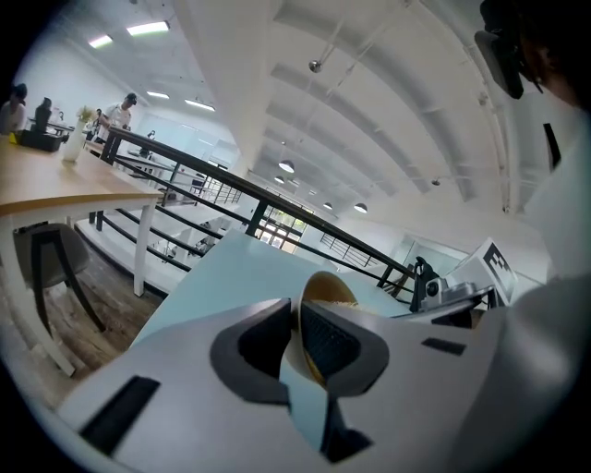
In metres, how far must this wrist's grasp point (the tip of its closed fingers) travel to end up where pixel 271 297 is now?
0.251

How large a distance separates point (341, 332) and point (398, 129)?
4.302 metres

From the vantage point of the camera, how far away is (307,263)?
0.755 m

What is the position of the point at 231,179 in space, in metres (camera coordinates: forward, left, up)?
(0.789, 0.400, 0.329)

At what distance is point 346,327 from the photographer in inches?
2.58

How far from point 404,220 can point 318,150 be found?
425.6cm

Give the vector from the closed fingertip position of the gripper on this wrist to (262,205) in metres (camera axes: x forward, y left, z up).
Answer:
(0.767, 0.222, 0.229)

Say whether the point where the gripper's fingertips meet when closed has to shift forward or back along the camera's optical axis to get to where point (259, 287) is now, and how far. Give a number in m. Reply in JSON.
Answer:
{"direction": "forward", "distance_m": 0.229}

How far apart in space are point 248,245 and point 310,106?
4317 mm

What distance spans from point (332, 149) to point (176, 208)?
4901mm

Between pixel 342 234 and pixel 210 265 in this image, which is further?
pixel 342 234

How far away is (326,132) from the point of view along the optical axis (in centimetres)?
378.7

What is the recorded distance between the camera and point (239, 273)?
34.7cm

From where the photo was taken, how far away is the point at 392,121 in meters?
2.347

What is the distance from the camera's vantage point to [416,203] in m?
4.333

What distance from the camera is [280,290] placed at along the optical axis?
14.77 inches

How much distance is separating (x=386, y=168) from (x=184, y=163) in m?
5.352

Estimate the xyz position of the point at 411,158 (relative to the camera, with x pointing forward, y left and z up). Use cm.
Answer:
(304.9, -332.0, 214.1)

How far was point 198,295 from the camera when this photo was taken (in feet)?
0.682

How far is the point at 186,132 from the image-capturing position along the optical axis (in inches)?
140.91

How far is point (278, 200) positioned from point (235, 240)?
43.5 centimetres

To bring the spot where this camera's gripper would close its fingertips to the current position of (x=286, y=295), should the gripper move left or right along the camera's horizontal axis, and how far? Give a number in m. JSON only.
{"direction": "left", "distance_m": 0.034}

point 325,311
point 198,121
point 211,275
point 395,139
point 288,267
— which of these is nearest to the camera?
point 325,311

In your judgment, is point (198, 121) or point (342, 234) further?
point (198, 121)

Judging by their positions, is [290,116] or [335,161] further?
[335,161]

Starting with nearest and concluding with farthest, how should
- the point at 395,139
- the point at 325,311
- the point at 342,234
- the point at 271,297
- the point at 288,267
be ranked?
the point at 325,311, the point at 271,297, the point at 288,267, the point at 342,234, the point at 395,139

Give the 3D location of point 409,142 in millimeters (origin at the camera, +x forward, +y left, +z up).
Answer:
(2611, -2913, 2314)
